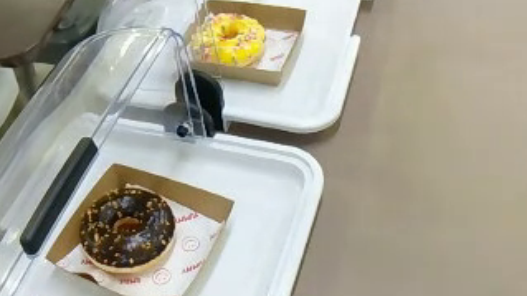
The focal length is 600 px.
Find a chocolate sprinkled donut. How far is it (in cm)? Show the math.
Location: (129, 227)
Edge pixels: (81, 229), (174, 229)
Size in the image = 174 - 81 = 93 px
Physical size ≈ 8.9 cm
Distance from the camera = focal length * physical size / size in the image = 600 * 8.9 / 93 = 57.4 cm
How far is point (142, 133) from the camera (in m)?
0.658
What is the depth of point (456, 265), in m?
0.543
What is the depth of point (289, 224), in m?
0.581
